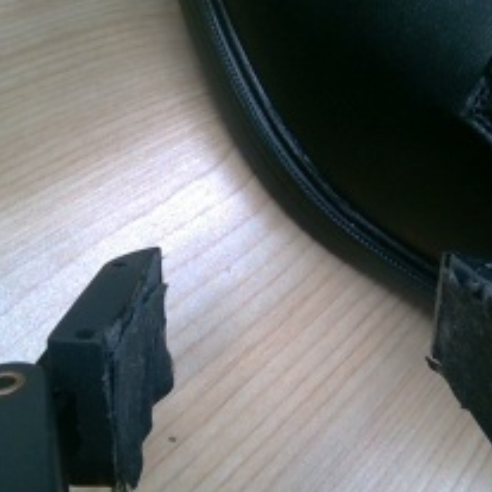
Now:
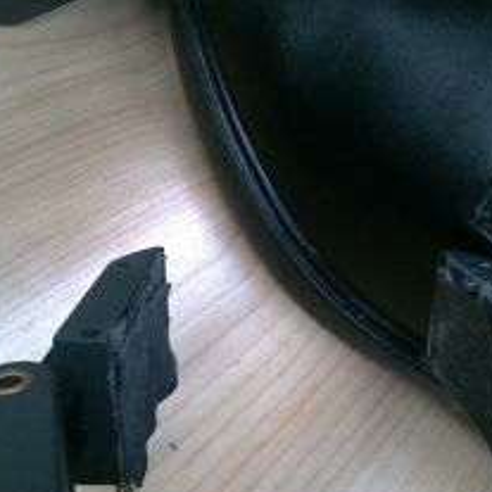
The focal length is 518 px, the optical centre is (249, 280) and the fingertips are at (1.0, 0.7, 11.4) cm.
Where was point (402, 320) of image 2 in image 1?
[399, 233]
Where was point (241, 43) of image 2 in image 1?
out of view
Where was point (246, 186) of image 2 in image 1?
[242, 99]
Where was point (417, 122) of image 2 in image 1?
[412, 17]
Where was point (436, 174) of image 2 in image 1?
[428, 68]
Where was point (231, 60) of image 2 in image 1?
out of view
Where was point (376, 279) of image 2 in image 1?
[368, 185]
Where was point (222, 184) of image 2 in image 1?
[217, 98]
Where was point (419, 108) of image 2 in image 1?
[414, 2]
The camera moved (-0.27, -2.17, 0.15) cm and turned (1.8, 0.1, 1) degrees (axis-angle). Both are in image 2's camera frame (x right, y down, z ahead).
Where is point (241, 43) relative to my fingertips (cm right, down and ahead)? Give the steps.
In image 1: out of view, so can't triangulate
Depth by eye ≈ 14.4 cm
Right of the camera = (x − centre x) × depth ÷ focal length = (241 − 249) × 14.4 ÷ 518 = -0.2 cm
Down from the camera = (y − centre y) × depth ÷ focal length = (43 − 280) × 14.4 ÷ 518 = -6.6 cm
From the fingertips = (right, down, depth) − fingertips = (-0.2, -6.6, 14.4) − (1.0, 0.7, 11.4) = (-1.2, -7.3, 3.0) cm
If I closed now, would that point be between the fingertips? no
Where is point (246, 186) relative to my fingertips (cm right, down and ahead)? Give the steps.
In image 1: (242, 99)
Lens distortion: small
With the camera's turn undone = (242, 99) rotated by (-1.8, -0.1, -1) degrees = (238, 117)
Shift in y = 117 − 186 = -69 px
Pixels from centre = 117 − 280 = -163 px
Depth = (focal length × move down − pixels from centre × move ahead) ÷ shift = (518 × (-2.17) − (-163) × 0.15) ÷ (-69) = (-1124.06 − (-24.45)) ÷ (-69) = -1099.61 ÷ (-69) = 15.9 cm
Right of the camera = (x − centre x) × depth ÷ focal length = (246 − 249) × 15.9 ÷ 518 = -0.1 cm
Down from the camera = (y − centre y) × depth ÷ focal length = (186 − 280) × 15.9 ÷ 518 = -2.9 cm
From the fingertips = (right, down, depth) − fingertips = (-0.1, -2.9, 15.9) − (1.0, 0.7, 11.4) = (-1.1, -3.6, 4.5) cm
If I closed now, would that point be between the fingertips? no
